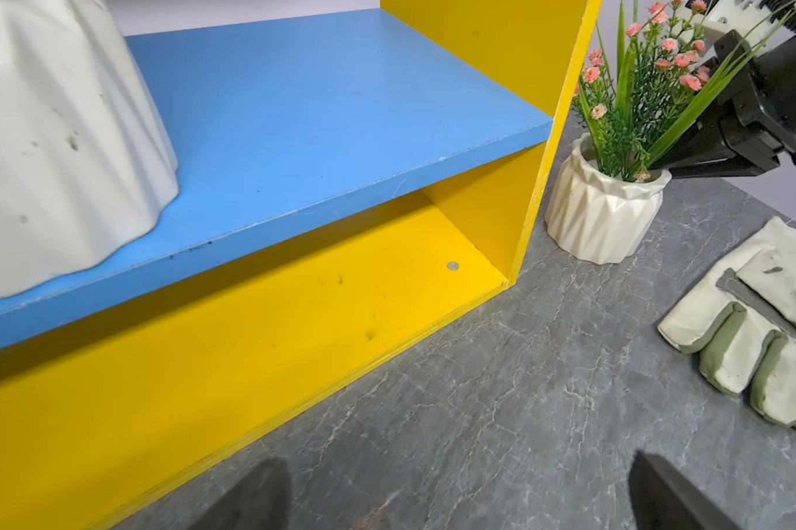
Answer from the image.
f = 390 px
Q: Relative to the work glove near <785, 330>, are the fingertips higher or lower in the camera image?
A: lower
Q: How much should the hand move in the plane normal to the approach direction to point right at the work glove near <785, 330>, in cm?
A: 27.4 cm to the right, then 10.8 cm down
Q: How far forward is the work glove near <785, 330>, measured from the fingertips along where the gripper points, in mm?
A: 200 mm
